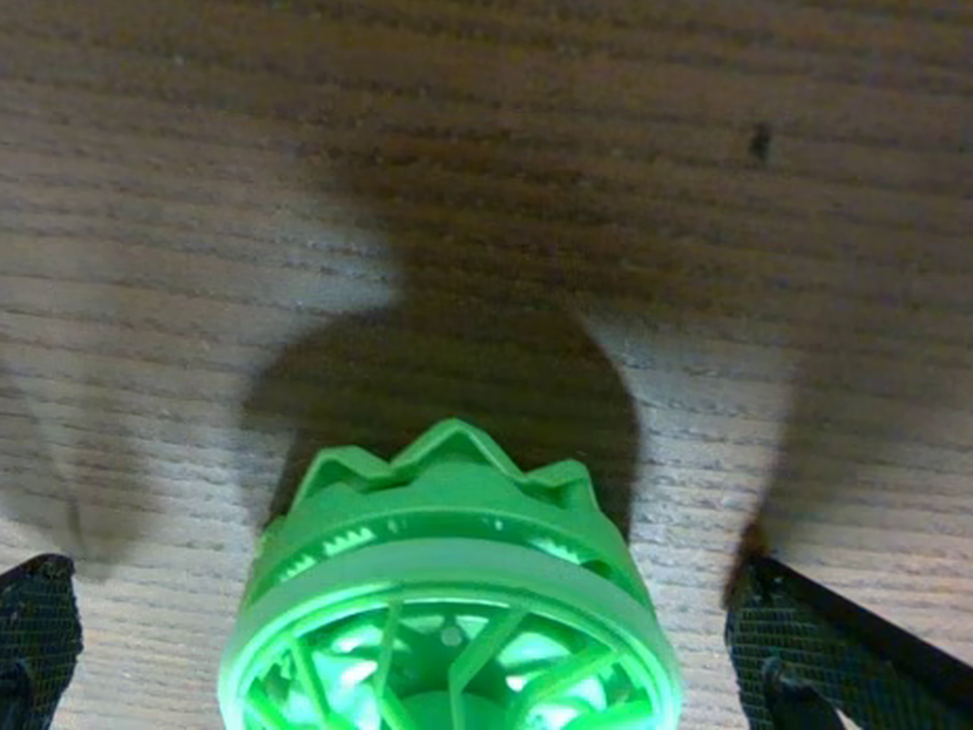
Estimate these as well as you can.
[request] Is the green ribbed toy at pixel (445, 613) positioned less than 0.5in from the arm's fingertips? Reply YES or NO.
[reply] NO
